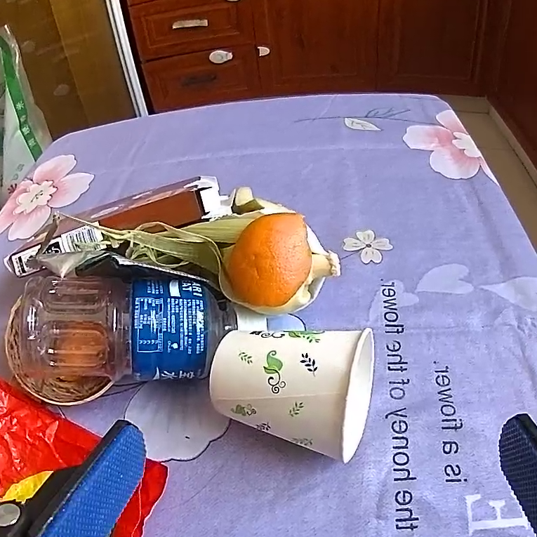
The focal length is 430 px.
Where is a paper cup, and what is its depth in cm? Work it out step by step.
Pixel: (301, 390)
Edge pixels: (288, 441), (293, 330)
Span in pixels = √((293 - 288)² + (441 - 330)²) = 111 px
Physical span ≈ 6.1 cm
Depth = focal length × physical span / span in pixels = 430 × 6.1 / 111 = 23.6 cm
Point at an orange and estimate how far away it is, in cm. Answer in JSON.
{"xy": [273, 260], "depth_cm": 24.9}
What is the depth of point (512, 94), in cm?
118.6
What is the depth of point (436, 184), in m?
0.415
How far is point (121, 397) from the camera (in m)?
0.278
